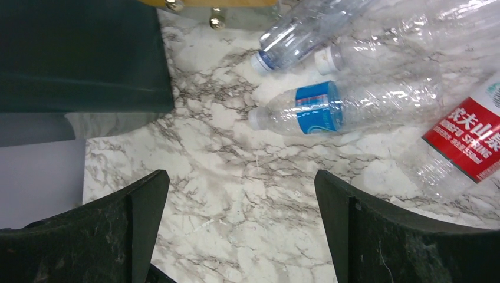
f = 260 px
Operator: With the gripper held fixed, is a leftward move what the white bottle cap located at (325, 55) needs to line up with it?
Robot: Yes.
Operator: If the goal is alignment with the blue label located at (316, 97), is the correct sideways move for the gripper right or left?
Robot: right
